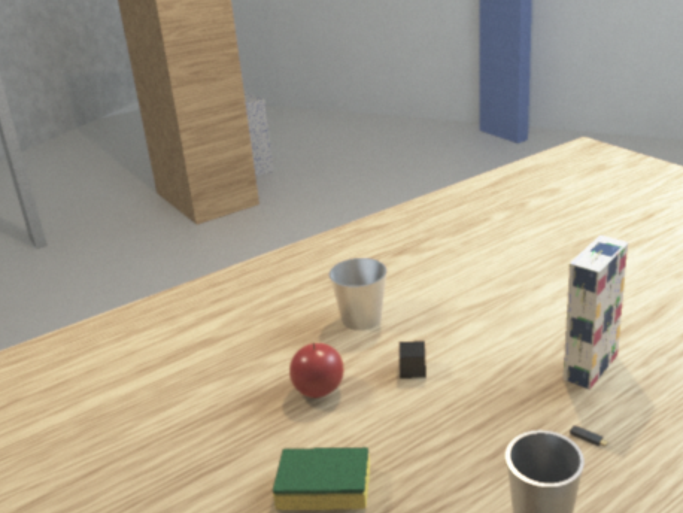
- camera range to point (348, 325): 111 cm
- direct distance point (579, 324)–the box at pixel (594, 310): 3 cm
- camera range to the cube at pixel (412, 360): 98 cm
